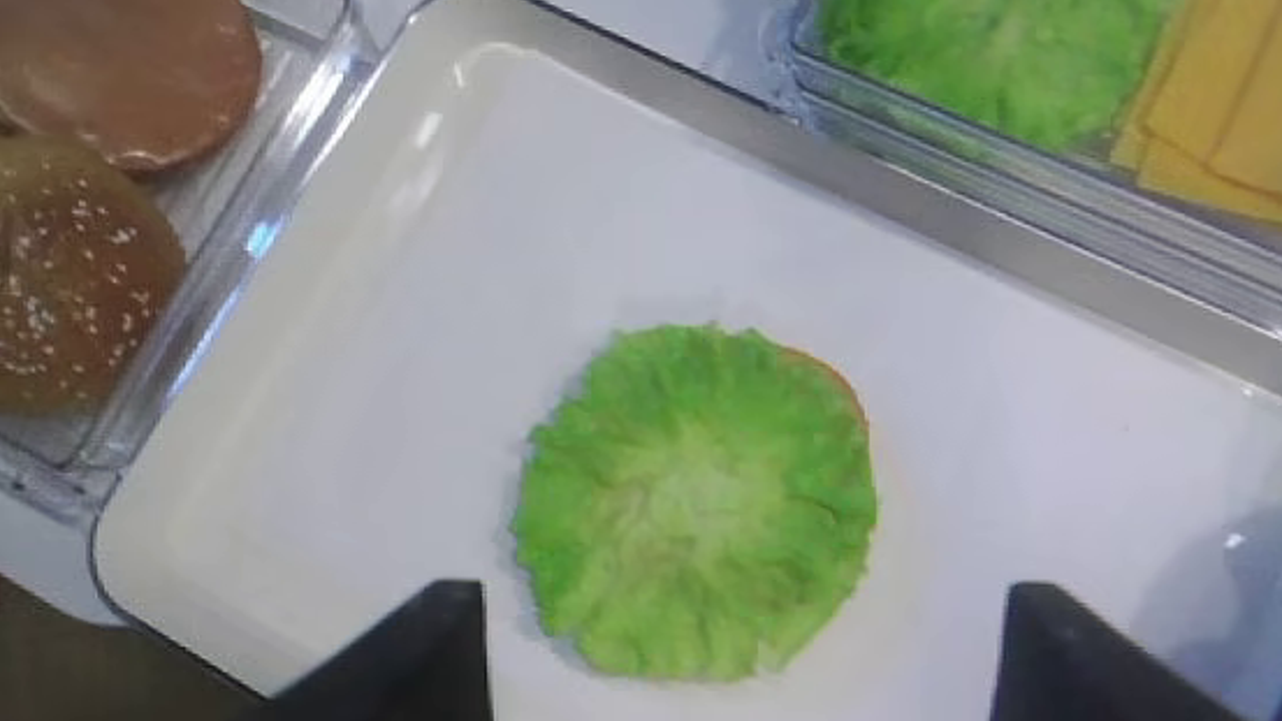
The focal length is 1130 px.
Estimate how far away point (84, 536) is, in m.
0.410
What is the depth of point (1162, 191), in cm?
35.4
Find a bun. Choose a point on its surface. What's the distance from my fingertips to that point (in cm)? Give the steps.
Where the fingertips would meet: pixel (741, 665), depth ≈ 12.2 cm
Bun: pixel (86, 249), depth ≈ 37.9 cm
Ahead = object depth - fingertip depth = 37.9 - 12.2 = 25.7 cm
Right of the fingertips ≈ -21.8 cm
Down from the fingertips ≈ -8.6 cm
Distance = √(ahead² + right² + down²) = √(25.7² + (-21.8)² + (-8.6)²) = 34.8 cm
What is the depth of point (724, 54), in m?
0.419
